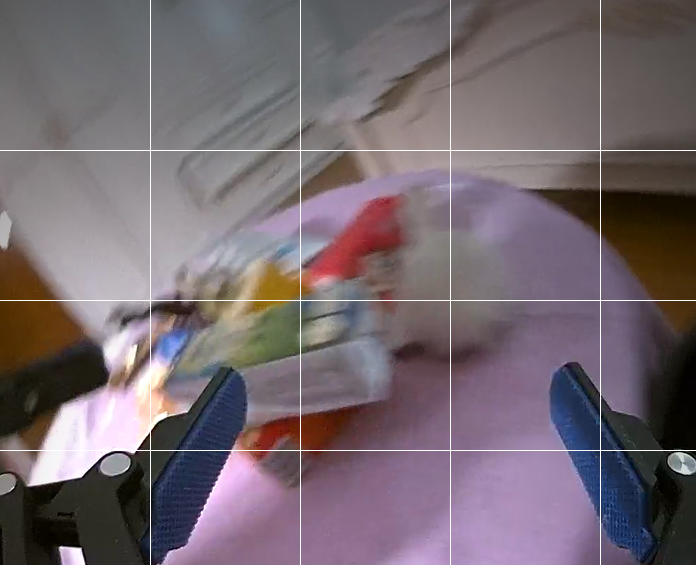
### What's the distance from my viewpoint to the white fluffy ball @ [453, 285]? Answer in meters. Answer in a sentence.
I'd say 0.228 m.

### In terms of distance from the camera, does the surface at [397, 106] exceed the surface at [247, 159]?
no

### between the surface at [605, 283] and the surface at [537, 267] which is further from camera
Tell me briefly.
The surface at [537, 267], by depth.

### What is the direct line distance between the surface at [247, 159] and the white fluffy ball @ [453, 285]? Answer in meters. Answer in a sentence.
That's roughly 2.304 m.

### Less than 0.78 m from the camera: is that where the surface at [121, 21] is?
no

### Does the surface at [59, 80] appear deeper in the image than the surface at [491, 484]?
yes

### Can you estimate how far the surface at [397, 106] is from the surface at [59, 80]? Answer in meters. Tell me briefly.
Just about 1.697 m.

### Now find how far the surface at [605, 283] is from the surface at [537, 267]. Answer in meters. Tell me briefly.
Roughly 0.048 m.

